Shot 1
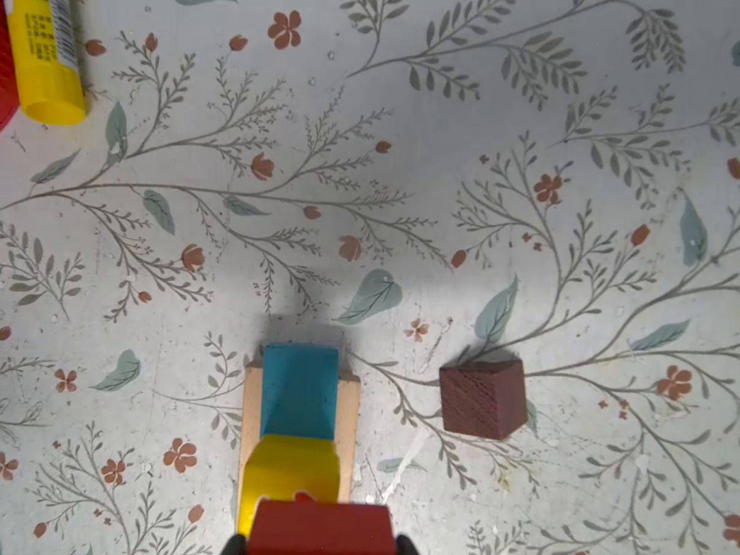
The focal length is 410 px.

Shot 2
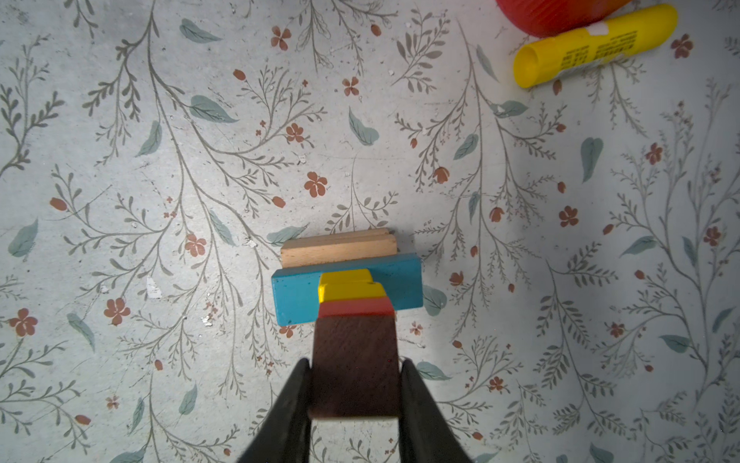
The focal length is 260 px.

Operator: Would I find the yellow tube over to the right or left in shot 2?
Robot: right
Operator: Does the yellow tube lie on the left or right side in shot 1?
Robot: left
